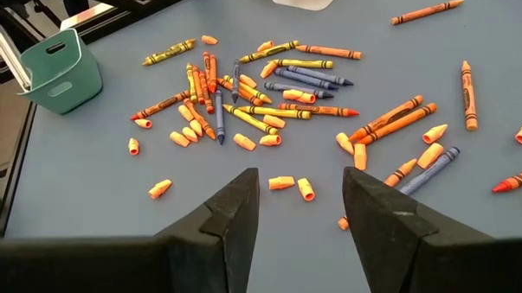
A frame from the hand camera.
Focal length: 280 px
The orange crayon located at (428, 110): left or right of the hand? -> Right
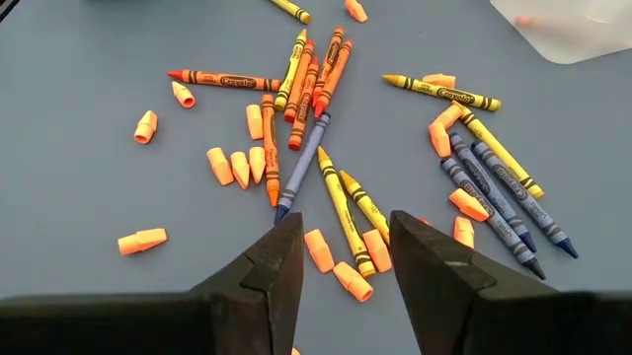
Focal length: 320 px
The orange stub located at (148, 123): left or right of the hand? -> Left
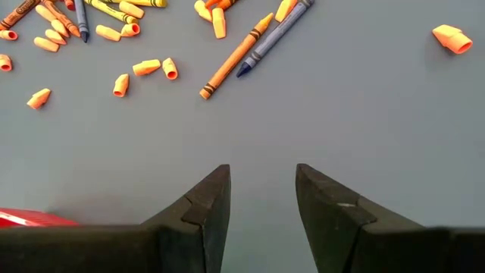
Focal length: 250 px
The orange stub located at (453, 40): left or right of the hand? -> Right
